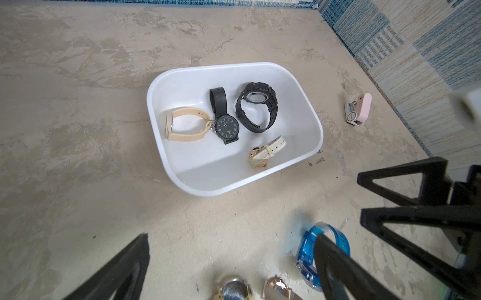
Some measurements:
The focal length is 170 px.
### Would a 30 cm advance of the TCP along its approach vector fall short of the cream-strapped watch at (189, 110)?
no

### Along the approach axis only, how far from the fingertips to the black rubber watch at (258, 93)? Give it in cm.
23.3 cm

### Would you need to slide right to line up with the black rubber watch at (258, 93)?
yes

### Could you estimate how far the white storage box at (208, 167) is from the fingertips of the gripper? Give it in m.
0.161 m

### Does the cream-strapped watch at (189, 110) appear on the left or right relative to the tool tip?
left

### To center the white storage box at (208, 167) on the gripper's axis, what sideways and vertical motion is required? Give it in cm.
3.6 cm left, then 5.2 cm down

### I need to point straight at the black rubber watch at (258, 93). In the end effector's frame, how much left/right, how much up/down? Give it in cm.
4.4 cm right, then 3.3 cm up

